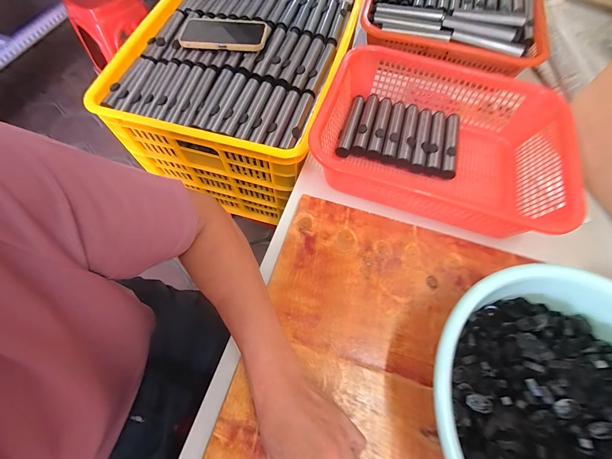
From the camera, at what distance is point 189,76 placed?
21.10 inches

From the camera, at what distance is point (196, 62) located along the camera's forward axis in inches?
21.57

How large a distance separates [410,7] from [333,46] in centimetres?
19.9

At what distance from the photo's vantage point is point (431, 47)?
1.911 ft

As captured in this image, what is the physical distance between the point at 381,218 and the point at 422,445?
0.296 meters

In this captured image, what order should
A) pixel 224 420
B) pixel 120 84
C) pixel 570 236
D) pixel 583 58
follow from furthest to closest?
pixel 583 58 → pixel 120 84 → pixel 570 236 → pixel 224 420

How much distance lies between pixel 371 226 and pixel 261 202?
317mm

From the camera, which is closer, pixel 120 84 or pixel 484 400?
pixel 484 400

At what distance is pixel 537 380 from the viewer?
301mm

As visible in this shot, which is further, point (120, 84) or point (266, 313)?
point (120, 84)

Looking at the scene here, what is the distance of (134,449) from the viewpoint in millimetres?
413

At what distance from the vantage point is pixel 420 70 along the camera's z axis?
1.696 feet

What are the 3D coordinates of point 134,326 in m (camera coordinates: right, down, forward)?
(-0.197, 0.111, 0.322)

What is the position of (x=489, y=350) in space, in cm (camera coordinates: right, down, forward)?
(20.7, 13.6, 31.5)

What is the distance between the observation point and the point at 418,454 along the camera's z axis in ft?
1.052

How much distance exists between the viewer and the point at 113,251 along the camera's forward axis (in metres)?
0.245

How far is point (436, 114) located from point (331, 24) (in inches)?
12.35

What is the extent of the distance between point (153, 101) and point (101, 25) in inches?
41.78

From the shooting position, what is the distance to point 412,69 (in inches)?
20.34

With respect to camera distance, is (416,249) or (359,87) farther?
(359,87)

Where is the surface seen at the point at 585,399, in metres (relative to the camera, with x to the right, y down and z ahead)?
(0.289, 0.175, 0.290)

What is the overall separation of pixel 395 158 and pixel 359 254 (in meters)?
0.194

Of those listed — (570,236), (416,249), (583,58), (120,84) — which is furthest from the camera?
(583,58)
